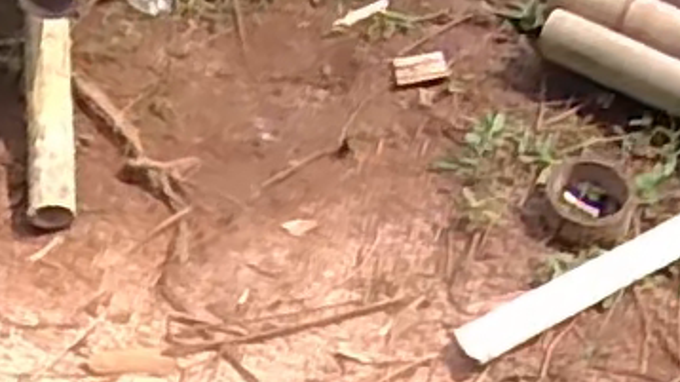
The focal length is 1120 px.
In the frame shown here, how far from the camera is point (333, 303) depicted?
1039 millimetres

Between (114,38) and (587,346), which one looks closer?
(587,346)

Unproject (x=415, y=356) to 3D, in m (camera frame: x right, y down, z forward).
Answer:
(0.066, 0.146, 0.986)

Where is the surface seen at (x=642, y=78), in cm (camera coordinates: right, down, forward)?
(32.1, -11.9, 117.8)

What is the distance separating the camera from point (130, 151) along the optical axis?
1192mm

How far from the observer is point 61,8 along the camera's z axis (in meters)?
1.12

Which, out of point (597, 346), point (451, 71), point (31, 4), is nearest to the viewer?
point (597, 346)

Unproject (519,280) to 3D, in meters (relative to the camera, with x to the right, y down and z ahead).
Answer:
(0.166, 0.083, 1.031)

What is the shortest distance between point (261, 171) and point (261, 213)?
6.2 cm

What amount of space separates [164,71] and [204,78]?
0.155 ft

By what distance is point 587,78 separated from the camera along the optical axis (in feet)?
3.97

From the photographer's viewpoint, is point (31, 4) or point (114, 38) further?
point (114, 38)

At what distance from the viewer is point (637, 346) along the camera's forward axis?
3.209 feet

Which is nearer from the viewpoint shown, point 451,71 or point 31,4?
point 31,4

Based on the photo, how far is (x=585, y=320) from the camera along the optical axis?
100.0cm

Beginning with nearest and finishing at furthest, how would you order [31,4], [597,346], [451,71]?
[597,346] → [31,4] → [451,71]

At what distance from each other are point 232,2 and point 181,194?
336mm

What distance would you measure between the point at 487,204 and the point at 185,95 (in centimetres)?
38.0

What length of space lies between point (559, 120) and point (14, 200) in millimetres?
573

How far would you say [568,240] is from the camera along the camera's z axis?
1.05 meters

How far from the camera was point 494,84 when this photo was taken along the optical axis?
4.093 feet

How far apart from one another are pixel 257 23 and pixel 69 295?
0.45 meters

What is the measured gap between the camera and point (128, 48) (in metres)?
1.31
